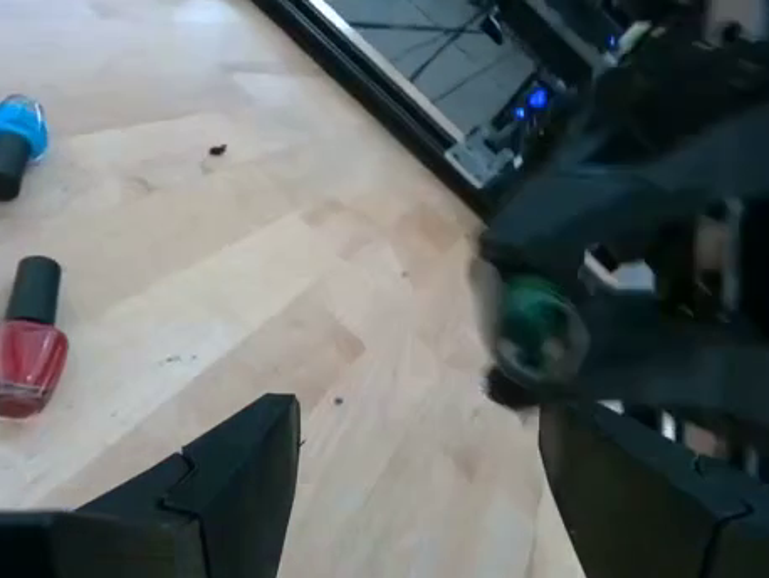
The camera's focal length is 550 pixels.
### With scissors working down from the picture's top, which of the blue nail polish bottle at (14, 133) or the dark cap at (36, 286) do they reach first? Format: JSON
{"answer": "the blue nail polish bottle"}

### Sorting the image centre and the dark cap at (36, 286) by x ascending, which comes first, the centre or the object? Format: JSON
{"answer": "the object"}

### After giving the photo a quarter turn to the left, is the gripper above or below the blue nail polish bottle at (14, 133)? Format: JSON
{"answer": "above"}

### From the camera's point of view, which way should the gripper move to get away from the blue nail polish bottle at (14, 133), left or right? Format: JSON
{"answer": "right"}

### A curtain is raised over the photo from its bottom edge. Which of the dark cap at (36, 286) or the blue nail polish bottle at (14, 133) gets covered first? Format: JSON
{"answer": "the dark cap"}

